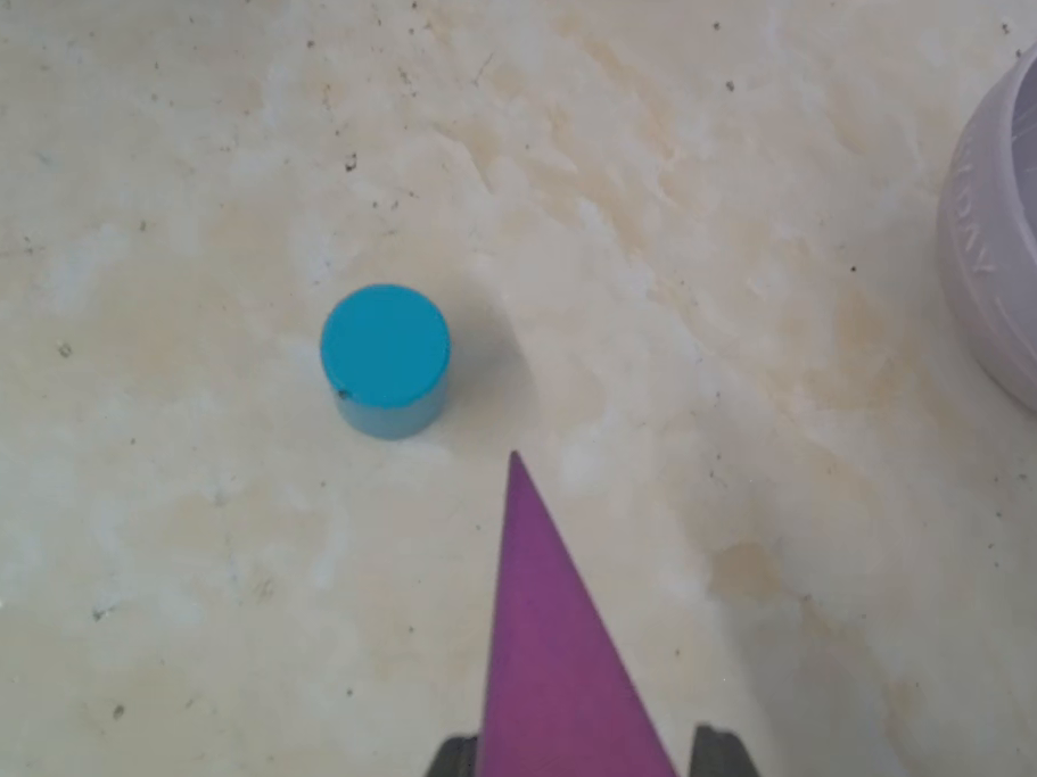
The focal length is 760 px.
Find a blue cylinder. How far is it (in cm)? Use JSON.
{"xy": [385, 361], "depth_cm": 17.8}
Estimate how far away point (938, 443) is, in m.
0.238
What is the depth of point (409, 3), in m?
0.251
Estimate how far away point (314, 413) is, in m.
0.200
